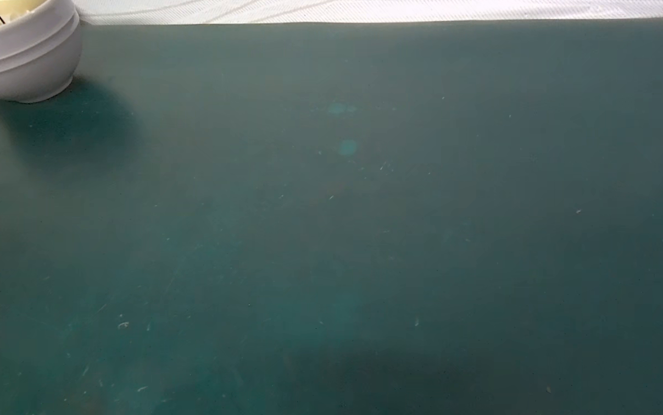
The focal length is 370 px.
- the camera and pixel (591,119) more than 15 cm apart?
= Yes
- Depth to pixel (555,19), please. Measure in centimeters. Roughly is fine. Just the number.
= 39
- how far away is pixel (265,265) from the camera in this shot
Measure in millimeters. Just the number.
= 210
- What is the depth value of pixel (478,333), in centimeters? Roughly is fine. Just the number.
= 18
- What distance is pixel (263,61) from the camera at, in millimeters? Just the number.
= 367
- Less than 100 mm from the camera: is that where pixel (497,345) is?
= No
